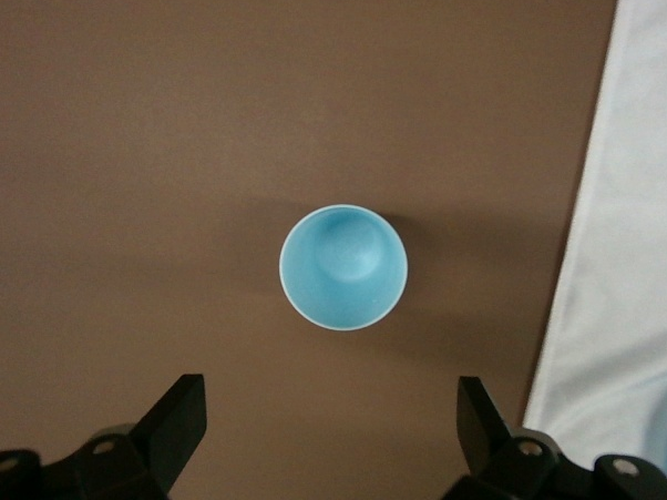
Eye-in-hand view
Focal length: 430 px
### Is the gripper pointing at the blue cup at (x=344, y=256) tightly enough, meaning within 4.5 cm?
yes

### Give the along-axis distance from the fingertip plane to the blue cup at (x=344, y=256). Give it in centimeters.
18.1 cm

